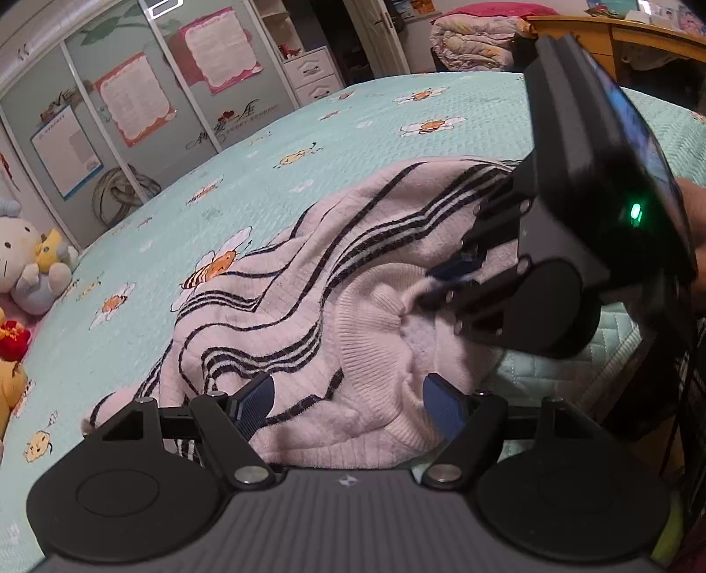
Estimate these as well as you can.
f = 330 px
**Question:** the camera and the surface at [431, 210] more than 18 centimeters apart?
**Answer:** Yes.

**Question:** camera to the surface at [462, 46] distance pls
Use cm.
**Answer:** 129.9 centimeters.

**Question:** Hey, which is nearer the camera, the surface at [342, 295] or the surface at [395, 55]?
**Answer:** The surface at [342, 295].

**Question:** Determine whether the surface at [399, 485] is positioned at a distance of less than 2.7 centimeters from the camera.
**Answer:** No.

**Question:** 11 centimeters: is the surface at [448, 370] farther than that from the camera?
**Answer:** Yes.

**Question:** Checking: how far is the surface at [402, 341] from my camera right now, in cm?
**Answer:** 20.6 centimeters.

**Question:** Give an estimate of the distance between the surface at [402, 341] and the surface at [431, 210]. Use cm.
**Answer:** 11.5 centimeters.

